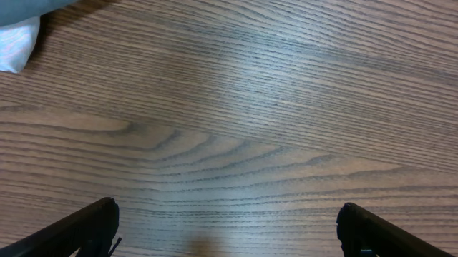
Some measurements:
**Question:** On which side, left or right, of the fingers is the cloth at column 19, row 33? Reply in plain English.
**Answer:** The cloth at column 19, row 33 is positioned to the gripper's left.

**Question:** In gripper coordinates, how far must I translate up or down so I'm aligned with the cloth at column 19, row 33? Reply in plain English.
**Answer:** The up/down offset of the cloth at column 19, row 33 from the tool axis, in the end effector's frame, is 62 mm up.

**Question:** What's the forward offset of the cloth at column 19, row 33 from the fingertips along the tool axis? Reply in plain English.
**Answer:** In the gripper's forward direction, the gap from the tips to the cloth at column 19, row 33 measures 98 mm.

